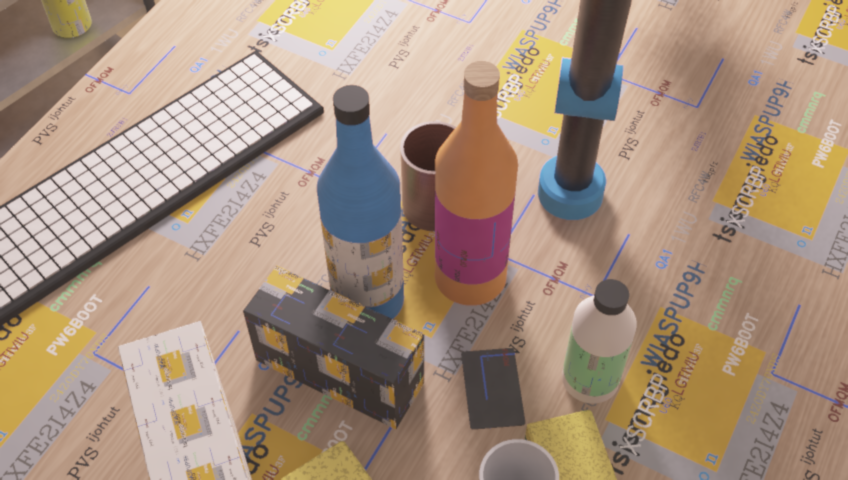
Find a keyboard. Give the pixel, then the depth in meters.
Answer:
[143, 177], 1.196 meters

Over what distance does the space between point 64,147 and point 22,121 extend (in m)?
0.942

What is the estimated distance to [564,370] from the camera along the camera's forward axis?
41.11 inches

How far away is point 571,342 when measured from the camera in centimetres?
99.6

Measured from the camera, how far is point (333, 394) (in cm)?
104.2

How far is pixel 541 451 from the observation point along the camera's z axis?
913mm

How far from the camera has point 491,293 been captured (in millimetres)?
1105

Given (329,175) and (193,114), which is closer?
(329,175)

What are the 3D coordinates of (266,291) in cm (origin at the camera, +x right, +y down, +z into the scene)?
(-14.8, 4.9, 101.0)

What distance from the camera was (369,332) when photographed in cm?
98.4

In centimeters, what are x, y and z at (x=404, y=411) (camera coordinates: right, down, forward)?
(-1.9, 16.5, 103.2)

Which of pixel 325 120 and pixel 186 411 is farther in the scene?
pixel 325 120

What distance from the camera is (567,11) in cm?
137.1

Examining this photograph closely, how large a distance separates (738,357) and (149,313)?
602mm

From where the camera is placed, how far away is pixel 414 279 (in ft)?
3.715

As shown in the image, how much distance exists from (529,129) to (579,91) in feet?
0.765

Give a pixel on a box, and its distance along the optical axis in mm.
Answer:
(336,346), 975 mm

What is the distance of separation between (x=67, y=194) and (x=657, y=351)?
656mm

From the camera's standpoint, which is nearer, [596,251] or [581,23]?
[581,23]
